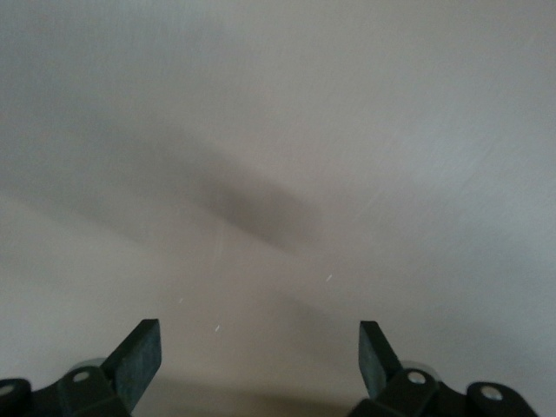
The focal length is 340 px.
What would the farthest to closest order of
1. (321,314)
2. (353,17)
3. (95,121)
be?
(321,314)
(95,121)
(353,17)

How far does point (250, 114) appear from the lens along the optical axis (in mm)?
212

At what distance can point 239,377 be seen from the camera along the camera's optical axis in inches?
10.80

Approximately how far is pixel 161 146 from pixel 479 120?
0.663 feet

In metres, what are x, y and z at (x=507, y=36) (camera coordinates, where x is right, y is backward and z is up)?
(0.131, -0.192, 0.101)

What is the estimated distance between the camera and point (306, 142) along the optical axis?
8.48 inches

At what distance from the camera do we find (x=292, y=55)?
20.1 cm

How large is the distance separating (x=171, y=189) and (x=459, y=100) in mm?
192

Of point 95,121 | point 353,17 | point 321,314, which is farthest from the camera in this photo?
point 321,314

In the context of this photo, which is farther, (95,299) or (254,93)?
(95,299)

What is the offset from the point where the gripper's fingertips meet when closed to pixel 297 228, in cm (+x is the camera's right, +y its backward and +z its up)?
(2.2, -6.9, 5.1)

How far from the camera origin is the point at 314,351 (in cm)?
26.3

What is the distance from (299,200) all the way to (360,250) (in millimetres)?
56

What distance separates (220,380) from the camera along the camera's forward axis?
0.28 meters

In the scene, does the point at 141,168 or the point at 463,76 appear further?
the point at 141,168

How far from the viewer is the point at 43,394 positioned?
0.10m

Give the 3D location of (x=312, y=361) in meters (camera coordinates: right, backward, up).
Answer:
(0.025, -0.266, -0.119)

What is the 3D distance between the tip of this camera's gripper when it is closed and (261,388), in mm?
140

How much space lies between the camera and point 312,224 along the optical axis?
23.2 cm

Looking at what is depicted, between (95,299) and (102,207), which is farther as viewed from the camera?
(95,299)

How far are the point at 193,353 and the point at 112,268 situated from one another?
9.2 centimetres

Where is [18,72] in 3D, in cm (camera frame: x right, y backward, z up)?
(-16.5, -21.0, 8.8)

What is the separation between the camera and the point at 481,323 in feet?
0.82

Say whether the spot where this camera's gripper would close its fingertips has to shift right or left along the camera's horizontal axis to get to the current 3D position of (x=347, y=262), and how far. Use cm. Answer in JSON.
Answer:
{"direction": "right", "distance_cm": 5.7}

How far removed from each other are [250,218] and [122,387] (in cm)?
13.4

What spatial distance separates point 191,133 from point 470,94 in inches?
6.86

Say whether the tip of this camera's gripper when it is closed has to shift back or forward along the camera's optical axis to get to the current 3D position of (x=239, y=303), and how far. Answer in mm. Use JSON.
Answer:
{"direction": "forward", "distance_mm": 89}
